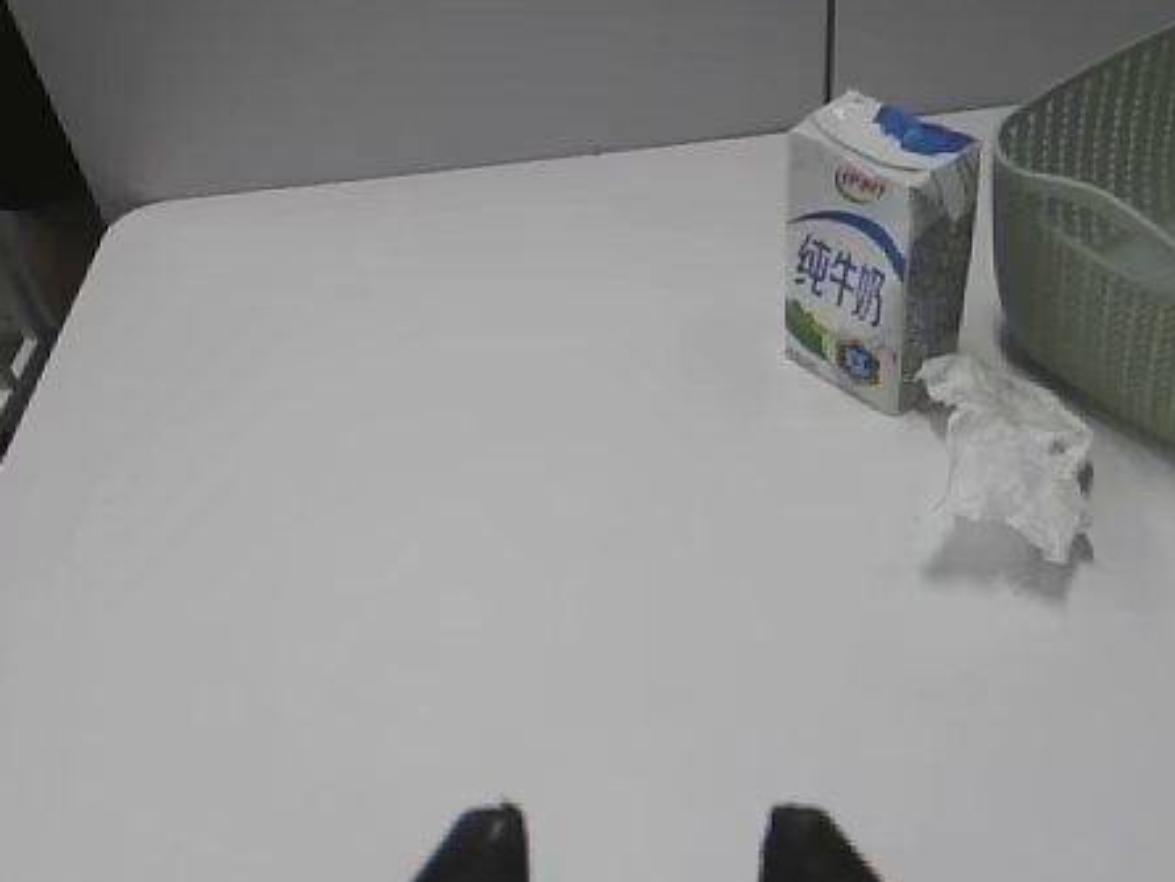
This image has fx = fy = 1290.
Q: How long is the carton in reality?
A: 4.5 inches
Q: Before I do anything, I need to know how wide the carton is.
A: 2.8 inches
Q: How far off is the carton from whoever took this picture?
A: 18.5 inches
